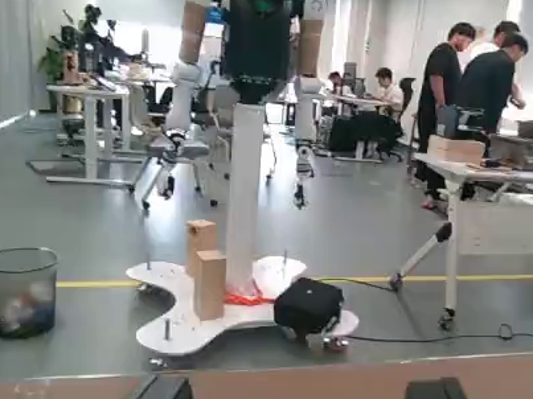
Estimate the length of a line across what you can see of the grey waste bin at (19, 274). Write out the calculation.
Real size ≈ 34.1 cm
Opposite edges: (20, 249), (20, 337)
Apparent size = 337 − 249 = 88 px
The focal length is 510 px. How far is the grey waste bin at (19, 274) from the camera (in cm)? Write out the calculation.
Distance = focal length × real size ÷ apparent size = 510 × 34.1 ÷ 88 = 197.6 cm
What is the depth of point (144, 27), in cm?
670.5
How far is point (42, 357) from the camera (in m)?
1.782
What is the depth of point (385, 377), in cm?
56.7
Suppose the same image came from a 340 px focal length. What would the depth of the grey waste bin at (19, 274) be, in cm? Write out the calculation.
Distance = focal length × real size ÷ apparent size = 340 × 34.1 ÷ 88 = 131.8 cm
